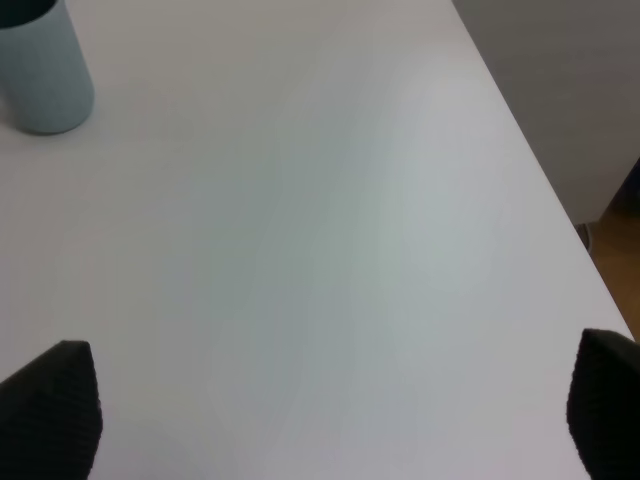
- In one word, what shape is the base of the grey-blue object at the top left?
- Round
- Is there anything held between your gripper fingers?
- No, nothing is held.
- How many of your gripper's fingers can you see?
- Two gripper fingers are visible.
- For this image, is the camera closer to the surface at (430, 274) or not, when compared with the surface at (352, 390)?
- no
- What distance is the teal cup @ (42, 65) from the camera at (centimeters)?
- 41.4 centimetres
